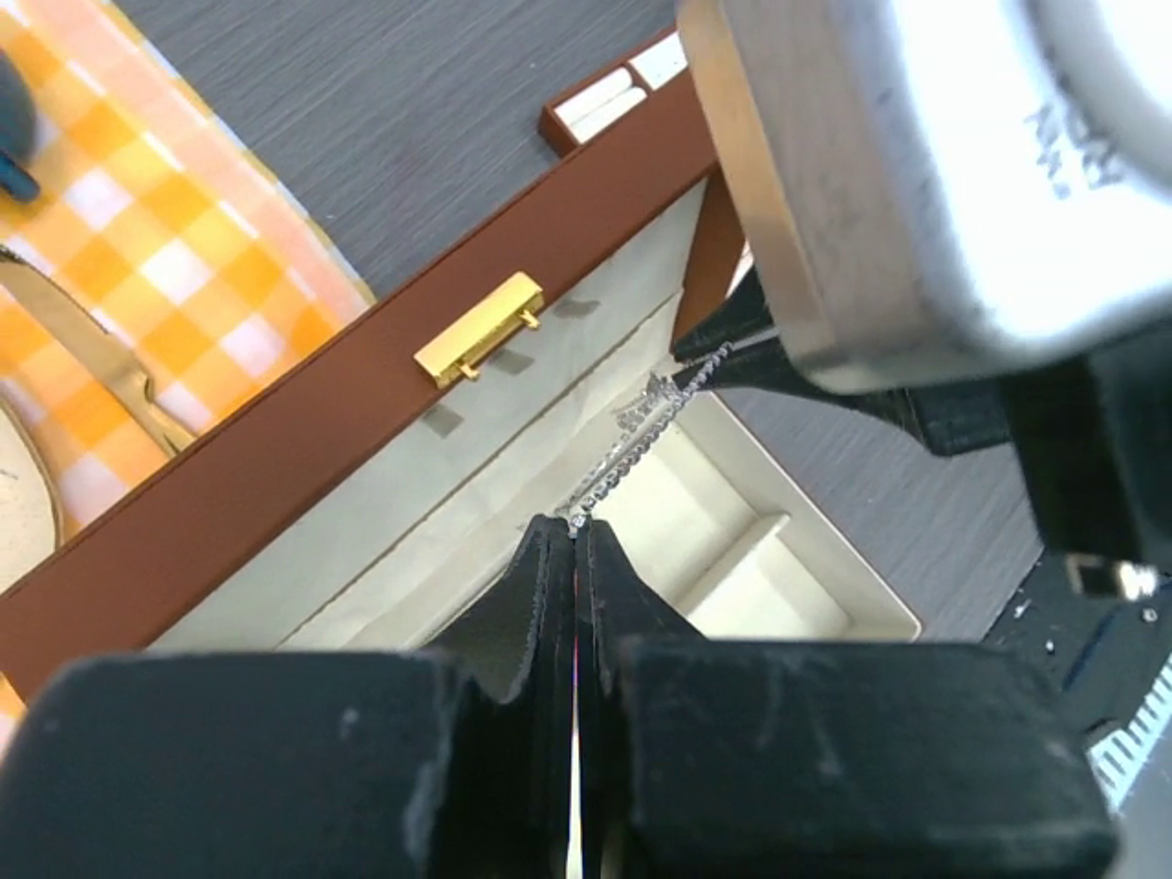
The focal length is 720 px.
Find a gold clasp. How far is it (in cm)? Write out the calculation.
Pixel: (510, 310)
Opposite edges: (432, 377), (540, 287)
Size in pixels = √((540 - 432)² + (377 - 287)²) = 141 px
Real size ≈ 3.2 cm
Distance from the camera = focal length · real size / size in pixels = 720 · 3.2 / 141 = 16.3 cm
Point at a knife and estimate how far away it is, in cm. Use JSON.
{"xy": [55, 310], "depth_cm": 34.4}
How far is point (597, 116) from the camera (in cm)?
41.1
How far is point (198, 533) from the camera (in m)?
0.148
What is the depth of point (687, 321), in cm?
32.1
